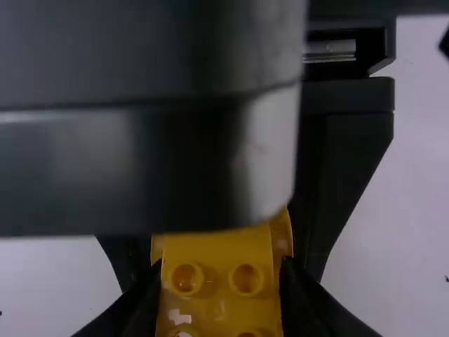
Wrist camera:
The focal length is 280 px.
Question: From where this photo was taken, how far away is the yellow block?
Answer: 3 in

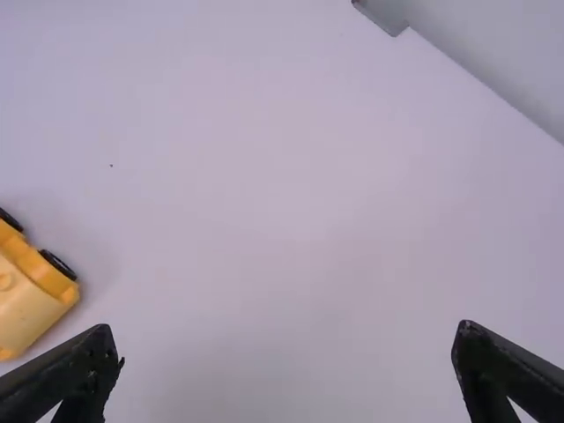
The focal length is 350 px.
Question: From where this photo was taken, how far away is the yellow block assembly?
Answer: 7 in

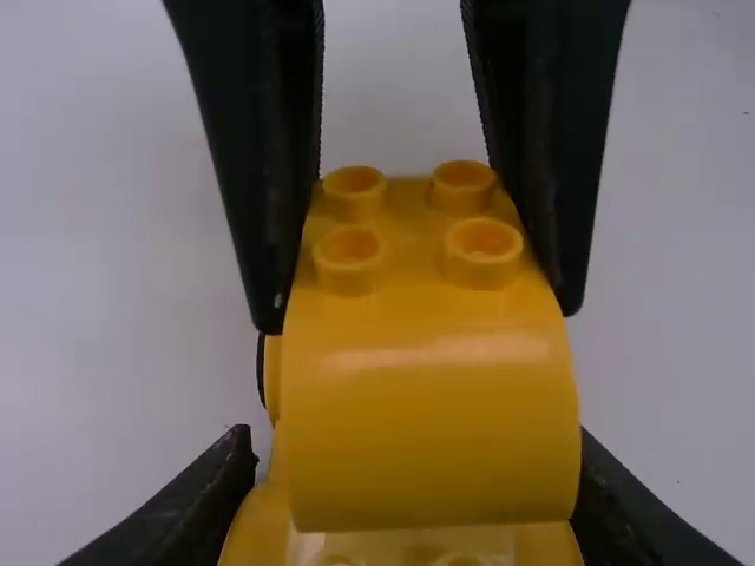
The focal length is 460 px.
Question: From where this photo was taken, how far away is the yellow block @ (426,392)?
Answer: 2 in

